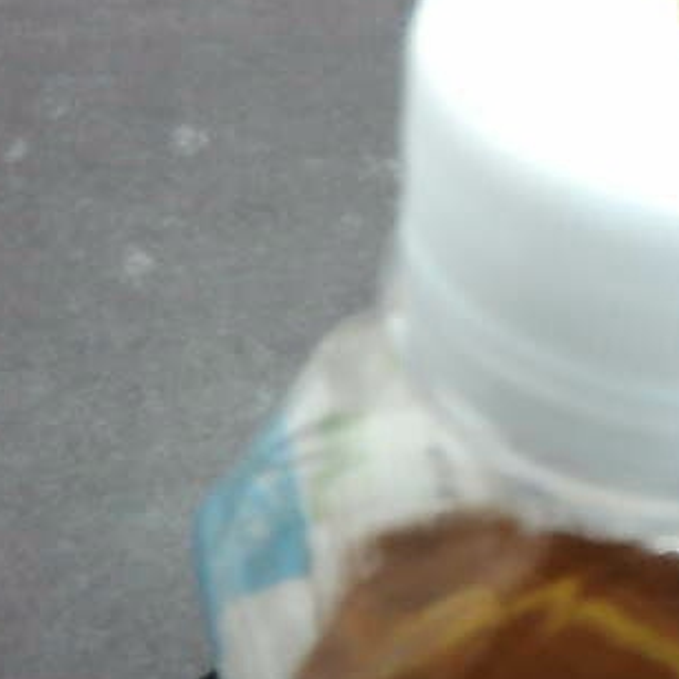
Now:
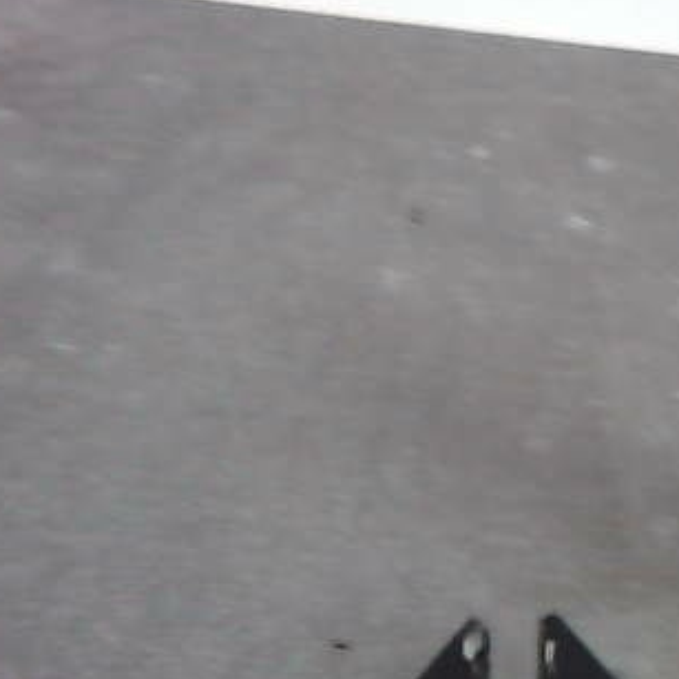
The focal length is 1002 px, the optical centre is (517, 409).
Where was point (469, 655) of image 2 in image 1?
on the gripper
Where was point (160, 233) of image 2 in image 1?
out of view
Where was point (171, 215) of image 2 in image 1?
out of view
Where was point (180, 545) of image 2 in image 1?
out of view
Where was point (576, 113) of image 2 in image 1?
[172, 40]
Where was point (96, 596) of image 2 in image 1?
out of view
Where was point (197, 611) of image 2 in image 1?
out of view
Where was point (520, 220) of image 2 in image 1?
[49, 276]
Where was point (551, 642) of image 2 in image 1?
on the gripper
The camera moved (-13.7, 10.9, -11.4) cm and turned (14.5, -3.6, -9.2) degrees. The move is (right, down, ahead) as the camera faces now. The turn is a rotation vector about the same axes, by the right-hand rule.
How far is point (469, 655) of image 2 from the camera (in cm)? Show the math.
In image 1: it moves with the camera, so can't triangulate
Estimated depth: about 11.0 cm
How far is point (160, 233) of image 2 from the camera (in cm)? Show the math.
In image 1: out of view, so can't triangulate
Estimated depth: about 42.1 cm
